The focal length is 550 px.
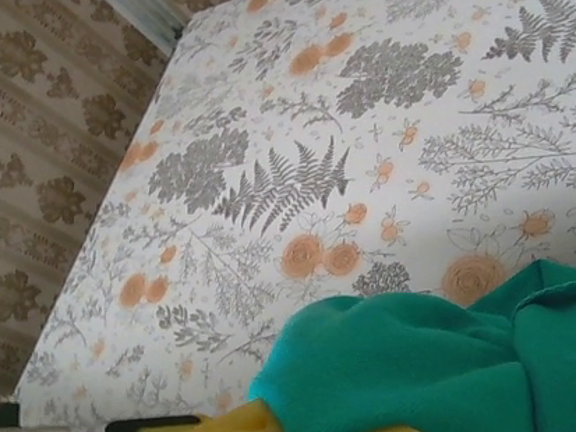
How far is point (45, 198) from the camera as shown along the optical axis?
72.7cm

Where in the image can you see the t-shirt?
(562, 382)

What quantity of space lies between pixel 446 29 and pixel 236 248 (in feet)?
0.89

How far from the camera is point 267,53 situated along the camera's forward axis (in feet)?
2.08

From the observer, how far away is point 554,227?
1.102ft

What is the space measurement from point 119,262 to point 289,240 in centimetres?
24.2

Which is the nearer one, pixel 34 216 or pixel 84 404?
pixel 84 404

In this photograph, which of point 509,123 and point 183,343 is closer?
point 509,123

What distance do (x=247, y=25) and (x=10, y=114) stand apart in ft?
1.07

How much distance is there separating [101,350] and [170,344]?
0.342 feet

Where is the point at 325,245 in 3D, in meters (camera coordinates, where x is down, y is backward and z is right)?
(0.024, -0.441, 0.030)

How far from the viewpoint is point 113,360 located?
53.6 centimetres

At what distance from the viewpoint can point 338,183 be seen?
0.47 metres

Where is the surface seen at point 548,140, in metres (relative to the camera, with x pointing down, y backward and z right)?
(-0.051, -0.367, 0.176)

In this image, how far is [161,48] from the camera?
87.0 centimetres

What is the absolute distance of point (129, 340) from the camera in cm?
53.6

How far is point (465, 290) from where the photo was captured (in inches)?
13.84

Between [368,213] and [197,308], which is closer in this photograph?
[368,213]
